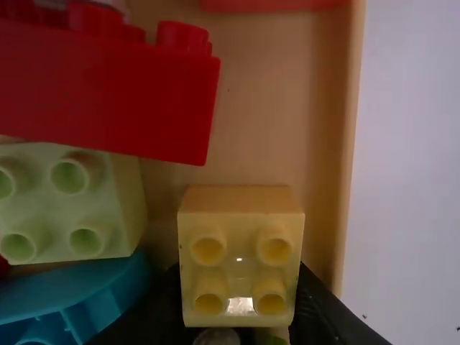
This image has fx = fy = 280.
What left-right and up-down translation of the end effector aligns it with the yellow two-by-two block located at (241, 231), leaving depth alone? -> 1 mm right and 29 mm up, then it's aligned.
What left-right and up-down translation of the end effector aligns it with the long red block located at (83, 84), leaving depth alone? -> 27 mm left and 66 mm up, then it's aligned.
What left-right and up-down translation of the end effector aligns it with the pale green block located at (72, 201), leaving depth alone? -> 40 mm left and 38 mm up, then it's aligned.
